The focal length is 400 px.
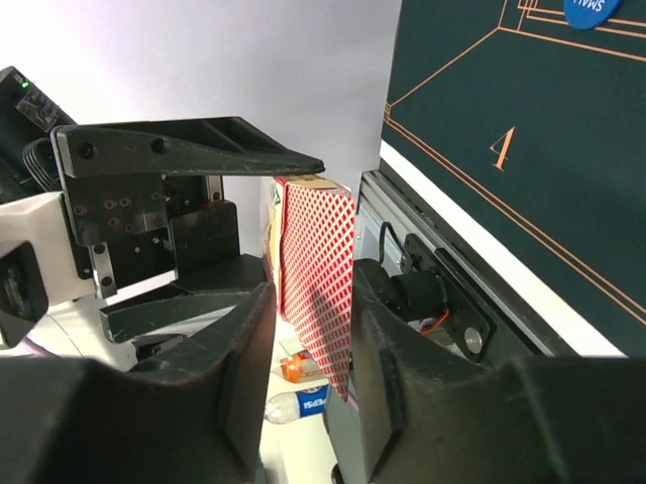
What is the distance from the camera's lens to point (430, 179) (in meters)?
0.530

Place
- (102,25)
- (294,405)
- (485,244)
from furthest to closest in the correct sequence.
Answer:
(294,405), (102,25), (485,244)

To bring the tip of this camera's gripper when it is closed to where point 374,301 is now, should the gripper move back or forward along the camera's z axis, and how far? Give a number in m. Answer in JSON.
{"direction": "back", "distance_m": 0.028}

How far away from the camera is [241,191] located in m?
0.685

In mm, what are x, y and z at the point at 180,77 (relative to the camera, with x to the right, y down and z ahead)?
(-201, -233, 563)

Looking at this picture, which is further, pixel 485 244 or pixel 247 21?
pixel 247 21

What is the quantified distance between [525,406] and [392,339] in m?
0.057

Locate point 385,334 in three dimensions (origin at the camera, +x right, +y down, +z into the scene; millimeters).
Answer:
(15, 22, 95)

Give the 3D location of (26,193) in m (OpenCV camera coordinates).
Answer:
(-0.186, -0.030, 0.248)

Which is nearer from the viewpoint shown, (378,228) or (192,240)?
(192,240)

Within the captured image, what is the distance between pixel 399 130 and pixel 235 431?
0.571 m

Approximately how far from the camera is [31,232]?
194 mm

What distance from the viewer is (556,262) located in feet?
1.144

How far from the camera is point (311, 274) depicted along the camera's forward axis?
0.167m

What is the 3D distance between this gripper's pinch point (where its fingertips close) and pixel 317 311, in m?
0.018

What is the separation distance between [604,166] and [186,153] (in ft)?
0.978

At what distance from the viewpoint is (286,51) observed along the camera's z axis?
0.581 meters

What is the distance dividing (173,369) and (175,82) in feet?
1.919

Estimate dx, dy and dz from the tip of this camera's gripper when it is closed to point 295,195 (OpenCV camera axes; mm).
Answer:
(-8, -39, 26)

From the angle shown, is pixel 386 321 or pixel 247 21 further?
pixel 247 21

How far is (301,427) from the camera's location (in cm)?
85.2

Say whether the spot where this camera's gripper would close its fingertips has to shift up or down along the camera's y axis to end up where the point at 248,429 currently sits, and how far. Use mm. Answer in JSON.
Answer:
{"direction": "down", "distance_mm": 29}

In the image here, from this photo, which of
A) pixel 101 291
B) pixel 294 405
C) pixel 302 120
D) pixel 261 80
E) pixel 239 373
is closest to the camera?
pixel 239 373

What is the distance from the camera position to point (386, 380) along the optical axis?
0.079m

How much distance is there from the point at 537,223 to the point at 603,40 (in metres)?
0.152

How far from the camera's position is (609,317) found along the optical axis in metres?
0.306

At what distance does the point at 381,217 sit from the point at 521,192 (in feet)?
1.053
